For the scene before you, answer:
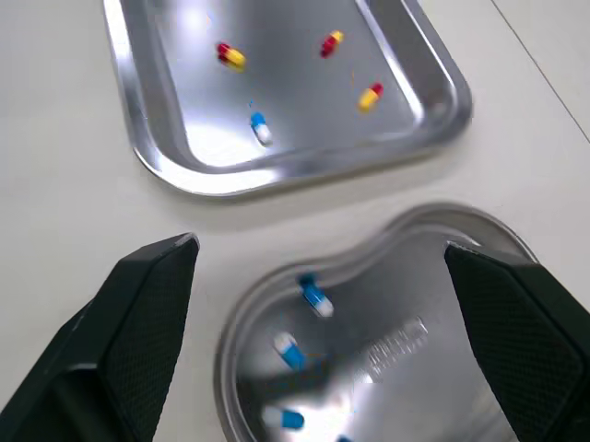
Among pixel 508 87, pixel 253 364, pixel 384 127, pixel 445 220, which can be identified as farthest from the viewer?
pixel 508 87

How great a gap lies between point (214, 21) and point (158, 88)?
2.88 inches

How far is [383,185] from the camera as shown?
0.729ft

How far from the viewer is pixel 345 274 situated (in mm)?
191

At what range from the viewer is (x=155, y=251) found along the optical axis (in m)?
0.080

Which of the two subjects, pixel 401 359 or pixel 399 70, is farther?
pixel 399 70

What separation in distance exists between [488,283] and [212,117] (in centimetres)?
18.8

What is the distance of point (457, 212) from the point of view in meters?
0.198

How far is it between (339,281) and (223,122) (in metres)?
0.119

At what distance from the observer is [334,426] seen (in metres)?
0.168

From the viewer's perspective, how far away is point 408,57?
0.832 ft

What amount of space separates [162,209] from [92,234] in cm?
3.7

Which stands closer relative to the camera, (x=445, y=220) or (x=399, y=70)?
(x=445, y=220)

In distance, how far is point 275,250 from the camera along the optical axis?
19.6 cm

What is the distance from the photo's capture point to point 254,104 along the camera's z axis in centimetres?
23.1

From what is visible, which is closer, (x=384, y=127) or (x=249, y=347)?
(x=249, y=347)

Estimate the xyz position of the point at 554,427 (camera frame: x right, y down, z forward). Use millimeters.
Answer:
(45, 35, 62)

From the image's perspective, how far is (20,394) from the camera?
0.172 ft

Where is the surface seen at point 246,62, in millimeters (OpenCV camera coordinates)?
(-34, -110, 243)

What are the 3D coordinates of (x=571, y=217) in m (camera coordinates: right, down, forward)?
(0.180, -0.005, 0.234)

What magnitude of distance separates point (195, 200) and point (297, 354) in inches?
3.88

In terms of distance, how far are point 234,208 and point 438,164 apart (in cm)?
13.5

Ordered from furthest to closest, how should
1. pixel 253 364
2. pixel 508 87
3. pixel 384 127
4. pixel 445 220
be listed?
pixel 508 87 > pixel 384 127 > pixel 445 220 > pixel 253 364
